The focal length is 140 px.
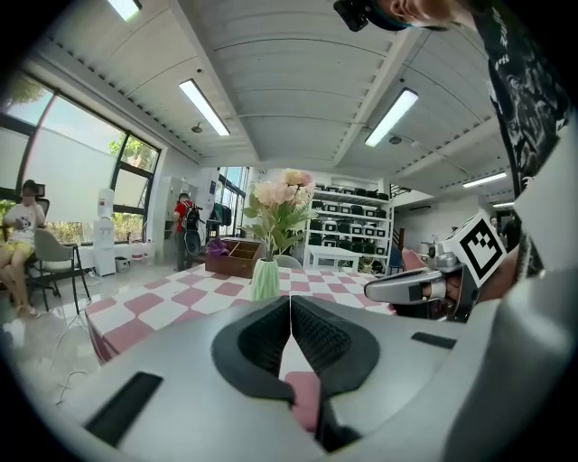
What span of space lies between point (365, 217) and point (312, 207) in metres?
1.241

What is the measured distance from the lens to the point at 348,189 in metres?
2.899

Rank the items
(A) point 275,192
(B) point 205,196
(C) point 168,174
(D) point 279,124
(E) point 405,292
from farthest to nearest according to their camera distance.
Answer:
(B) point 205,196 > (C) point 168,174 > (D) point 279,124 > (A) point 275,192 > (E) point 405,292

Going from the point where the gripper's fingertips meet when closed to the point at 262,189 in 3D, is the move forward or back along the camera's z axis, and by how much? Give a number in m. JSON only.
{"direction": "forward", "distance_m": 0.141}

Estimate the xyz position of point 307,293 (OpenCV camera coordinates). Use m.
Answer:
(0.056, 0.191, 0.387)

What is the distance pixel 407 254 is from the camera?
156.3 cm

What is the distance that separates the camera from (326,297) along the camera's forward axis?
370 mm

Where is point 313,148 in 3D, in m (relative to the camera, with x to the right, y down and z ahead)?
(0.573, -1.892, 2.833)

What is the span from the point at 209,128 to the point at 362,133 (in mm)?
3063

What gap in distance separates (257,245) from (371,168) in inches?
156.82

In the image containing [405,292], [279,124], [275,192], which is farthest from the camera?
[279,124]

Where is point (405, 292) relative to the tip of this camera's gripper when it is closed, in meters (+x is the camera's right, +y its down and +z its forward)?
(0.131, 0.021, 0.015)

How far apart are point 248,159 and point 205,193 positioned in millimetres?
1892

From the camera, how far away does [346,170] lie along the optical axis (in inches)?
128.28

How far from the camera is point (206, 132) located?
230.9 cm

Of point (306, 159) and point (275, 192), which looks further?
point (306, 159)

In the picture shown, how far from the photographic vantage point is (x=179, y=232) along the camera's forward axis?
2113 millimetres

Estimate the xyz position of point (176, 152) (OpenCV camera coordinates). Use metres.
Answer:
(-2.754, -1.908, 2.511)

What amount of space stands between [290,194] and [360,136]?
2945mm

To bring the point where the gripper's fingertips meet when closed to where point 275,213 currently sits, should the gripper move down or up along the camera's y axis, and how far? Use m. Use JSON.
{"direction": "up", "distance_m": 0.084}

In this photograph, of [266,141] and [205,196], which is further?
[205,196]

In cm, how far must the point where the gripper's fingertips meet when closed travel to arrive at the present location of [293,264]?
85.1

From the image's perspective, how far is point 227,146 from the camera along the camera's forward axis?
9.630ft

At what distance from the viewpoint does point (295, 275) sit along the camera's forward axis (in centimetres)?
55.5

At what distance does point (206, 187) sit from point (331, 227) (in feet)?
13.108

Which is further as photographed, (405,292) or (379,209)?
(379,209)

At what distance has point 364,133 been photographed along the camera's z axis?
2031mm
